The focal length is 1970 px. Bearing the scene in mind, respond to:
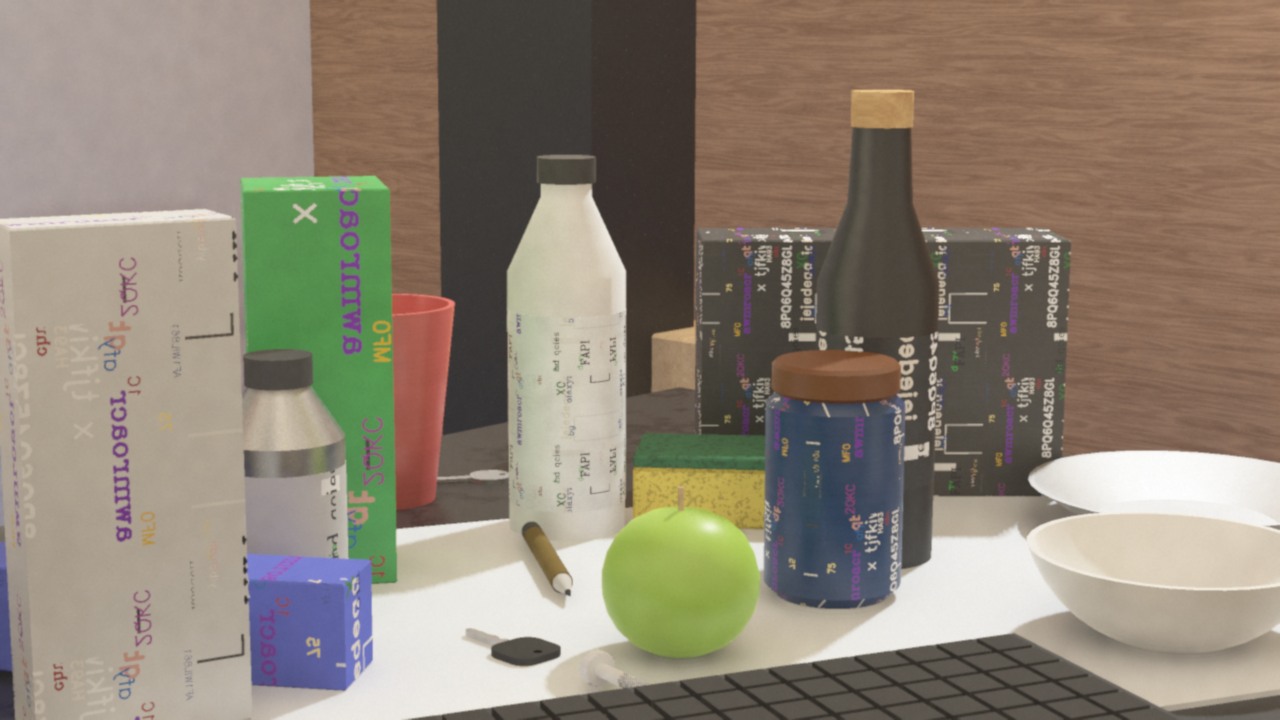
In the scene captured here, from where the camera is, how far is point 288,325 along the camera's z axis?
0.906 meters

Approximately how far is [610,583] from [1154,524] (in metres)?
0.272

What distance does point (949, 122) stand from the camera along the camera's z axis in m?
3.659

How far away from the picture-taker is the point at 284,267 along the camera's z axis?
90.1 centimetres

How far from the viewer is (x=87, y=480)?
711mm

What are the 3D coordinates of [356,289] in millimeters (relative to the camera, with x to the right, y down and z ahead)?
(-131, -33, 910)

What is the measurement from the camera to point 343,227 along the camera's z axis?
90.4 cm

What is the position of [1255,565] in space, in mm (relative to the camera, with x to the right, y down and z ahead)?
(278, 93, 891)

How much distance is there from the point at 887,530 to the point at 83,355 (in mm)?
375

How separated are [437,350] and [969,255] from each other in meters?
0.297

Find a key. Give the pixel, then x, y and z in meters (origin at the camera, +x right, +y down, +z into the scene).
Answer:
(480, 477), at (-0.093, 0.069, 1.149)

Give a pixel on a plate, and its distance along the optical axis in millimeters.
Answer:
[1164,484], 1098 millimeters

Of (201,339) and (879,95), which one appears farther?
(879,95)

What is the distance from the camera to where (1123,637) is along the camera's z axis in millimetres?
837

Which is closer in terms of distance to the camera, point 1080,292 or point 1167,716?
point 1167,716

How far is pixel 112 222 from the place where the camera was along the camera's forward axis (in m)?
0.705

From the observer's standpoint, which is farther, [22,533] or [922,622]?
[922,622]

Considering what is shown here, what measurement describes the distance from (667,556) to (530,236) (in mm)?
256

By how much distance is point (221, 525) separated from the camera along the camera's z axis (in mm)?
740
